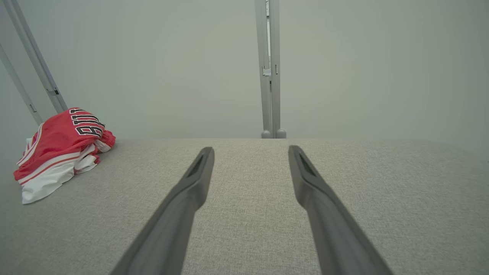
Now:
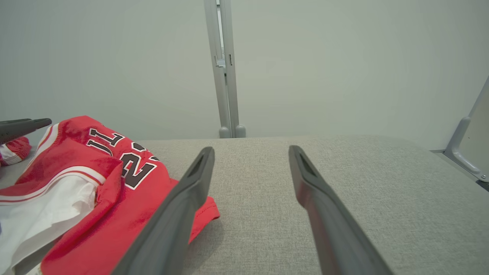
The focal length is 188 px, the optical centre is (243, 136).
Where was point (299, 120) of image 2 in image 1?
[340, 125]
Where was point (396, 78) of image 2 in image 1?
[443, 85]
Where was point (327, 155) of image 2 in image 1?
[373, 154]
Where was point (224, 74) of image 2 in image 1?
[270, 82]
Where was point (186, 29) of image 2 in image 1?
[239, 44]
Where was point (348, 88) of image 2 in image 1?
[392, 95]
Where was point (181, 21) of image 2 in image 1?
[235, 37]
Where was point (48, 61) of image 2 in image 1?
[124, 72]
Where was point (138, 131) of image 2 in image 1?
[190, 132]
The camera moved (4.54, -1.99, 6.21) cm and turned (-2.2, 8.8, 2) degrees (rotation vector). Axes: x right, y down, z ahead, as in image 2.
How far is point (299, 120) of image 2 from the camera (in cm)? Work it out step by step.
In image 1: (340, 125)
Lens distortion: small
Without the rotation = (340, 125) rotated by (2.2, -8.8, -2) degrees = (306, 116)
Shift in x = 306 − 299 = 7 px, too small to triangulate
Estimated depth ≈ 66.0 cm
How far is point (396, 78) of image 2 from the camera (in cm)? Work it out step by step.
In image 1: (443, 85)
Lens distortion: too large to triangulate
Estimated depth ≈ 56.8 cm
